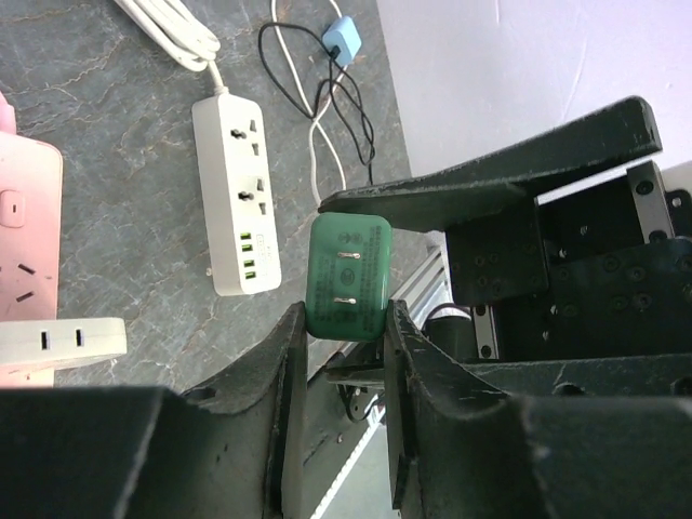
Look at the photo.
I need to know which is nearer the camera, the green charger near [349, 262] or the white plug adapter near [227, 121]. the green charger
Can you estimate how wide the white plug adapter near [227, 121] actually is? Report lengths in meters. 0.056 m
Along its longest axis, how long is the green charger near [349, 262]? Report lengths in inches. 1.6 in
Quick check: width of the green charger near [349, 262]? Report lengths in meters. 0.025 m
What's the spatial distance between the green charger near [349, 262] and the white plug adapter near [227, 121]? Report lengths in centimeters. 23.9 cm
